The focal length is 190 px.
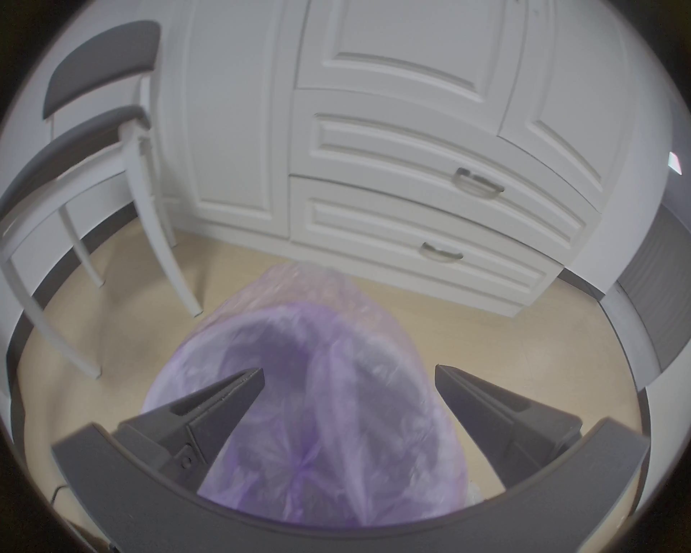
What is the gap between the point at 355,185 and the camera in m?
0.376

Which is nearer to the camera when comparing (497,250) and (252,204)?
(497,250)

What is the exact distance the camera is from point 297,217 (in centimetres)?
46.2

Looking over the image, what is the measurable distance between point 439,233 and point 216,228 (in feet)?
2.244

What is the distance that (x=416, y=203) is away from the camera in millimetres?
371

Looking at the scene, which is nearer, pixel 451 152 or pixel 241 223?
pixel 451 152

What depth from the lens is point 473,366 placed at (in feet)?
1.285

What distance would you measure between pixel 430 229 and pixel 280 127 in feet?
1.320

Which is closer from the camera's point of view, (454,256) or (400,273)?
(454,256)

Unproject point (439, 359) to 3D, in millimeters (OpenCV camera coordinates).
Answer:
(226, 198, 400)

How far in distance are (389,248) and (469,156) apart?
27.4 cm

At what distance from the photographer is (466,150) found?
0.270 metres

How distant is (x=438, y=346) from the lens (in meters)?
0.427

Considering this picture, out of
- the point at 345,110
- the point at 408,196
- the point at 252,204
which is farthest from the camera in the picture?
the point at 252,204

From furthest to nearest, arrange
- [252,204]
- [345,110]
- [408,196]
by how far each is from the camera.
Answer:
1. [252,204]
2. [408,196]
3. [345,110]

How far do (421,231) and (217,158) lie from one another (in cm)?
55.5

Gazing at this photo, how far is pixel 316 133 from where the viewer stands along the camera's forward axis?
0.315 meters

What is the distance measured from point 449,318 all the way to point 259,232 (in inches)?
24.44

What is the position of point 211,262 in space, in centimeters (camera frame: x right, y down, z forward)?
(-42.5, -4.9, 51.5)

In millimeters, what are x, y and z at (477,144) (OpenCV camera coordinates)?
(246, -246, 256)

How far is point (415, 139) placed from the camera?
285 millimetres

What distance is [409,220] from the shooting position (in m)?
0.402

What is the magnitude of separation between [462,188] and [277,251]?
521 millimetres
